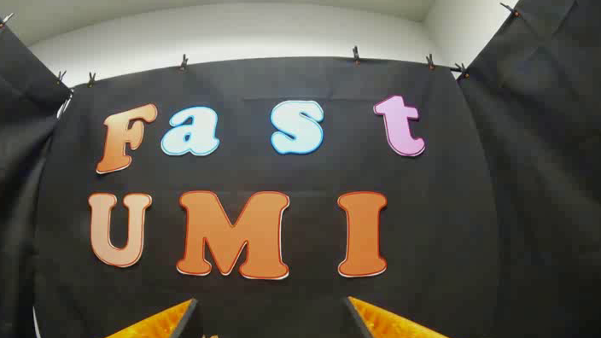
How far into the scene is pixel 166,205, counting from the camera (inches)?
Estimated at 31.5 inches.

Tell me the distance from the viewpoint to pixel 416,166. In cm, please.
Its depth is about 89.3 centimeters.

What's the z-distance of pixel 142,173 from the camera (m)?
Roughly 0.856 meters from the viewpoint.

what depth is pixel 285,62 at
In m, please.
The depth is 1.118 meters.

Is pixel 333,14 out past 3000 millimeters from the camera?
no

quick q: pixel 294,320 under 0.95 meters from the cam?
yes

